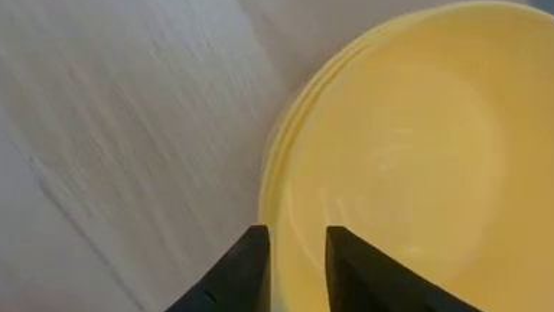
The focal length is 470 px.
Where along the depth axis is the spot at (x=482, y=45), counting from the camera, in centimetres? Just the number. 15
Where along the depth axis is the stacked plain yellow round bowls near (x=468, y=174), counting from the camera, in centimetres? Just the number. 18
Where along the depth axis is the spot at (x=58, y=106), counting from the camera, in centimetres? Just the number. 15
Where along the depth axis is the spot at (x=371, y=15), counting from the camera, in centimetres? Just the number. 18
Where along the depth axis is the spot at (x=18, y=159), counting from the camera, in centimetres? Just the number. 28
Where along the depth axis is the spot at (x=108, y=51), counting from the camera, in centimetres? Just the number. 15
